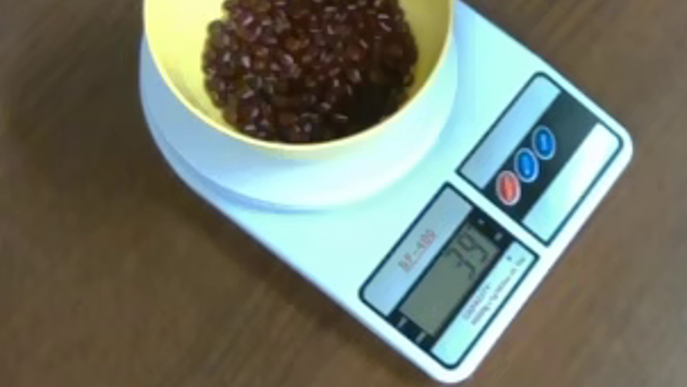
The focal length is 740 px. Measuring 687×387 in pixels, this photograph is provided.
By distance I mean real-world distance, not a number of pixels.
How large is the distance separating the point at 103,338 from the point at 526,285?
0.195m

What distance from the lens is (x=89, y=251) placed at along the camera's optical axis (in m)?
0.363

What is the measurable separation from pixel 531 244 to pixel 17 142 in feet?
0.827

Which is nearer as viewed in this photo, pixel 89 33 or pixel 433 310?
pixel 433 310

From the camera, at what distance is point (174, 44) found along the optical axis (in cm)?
32.2

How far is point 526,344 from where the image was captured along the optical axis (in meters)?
0.337

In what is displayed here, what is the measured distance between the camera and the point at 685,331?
33.5 centimetres

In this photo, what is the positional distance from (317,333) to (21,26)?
21.7 cm

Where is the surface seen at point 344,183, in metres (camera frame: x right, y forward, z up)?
(0.001, 0.326, 0.004)

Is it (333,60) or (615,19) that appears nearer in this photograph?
(333,60)

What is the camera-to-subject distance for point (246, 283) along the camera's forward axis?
1.161 feet

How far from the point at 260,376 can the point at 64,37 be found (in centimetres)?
19.9

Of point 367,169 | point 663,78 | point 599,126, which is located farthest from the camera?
point 663,78

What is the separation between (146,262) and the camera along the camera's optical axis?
1.181 feet

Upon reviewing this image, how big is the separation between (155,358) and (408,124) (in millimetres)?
156

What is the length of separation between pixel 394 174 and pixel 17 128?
189 millimetres

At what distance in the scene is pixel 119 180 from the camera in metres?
0.374

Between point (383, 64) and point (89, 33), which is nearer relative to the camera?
point (383, 64)

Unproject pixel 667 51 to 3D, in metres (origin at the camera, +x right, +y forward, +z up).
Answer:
(0.172, 0.383, 0.076)

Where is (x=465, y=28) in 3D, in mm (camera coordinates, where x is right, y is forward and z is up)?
(60, 366, 80)

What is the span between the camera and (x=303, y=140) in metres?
0.326

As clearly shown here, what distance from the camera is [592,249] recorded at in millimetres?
350

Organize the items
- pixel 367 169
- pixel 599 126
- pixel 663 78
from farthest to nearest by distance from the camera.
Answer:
pixel 663 78, pixel 599 126, pixel 367 169
